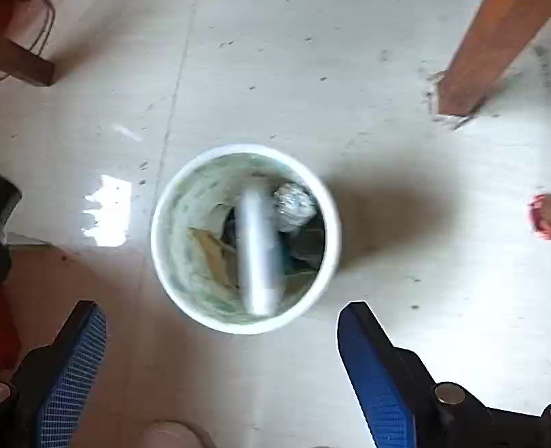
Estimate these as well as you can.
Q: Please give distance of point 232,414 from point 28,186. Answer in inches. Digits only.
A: 20.0
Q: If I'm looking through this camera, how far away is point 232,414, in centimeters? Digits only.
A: 56.6
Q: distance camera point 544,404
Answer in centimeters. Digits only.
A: 49.4
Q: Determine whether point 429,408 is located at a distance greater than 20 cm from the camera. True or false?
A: False
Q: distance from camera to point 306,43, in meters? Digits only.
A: 0.573
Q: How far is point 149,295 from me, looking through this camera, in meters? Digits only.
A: 0.593
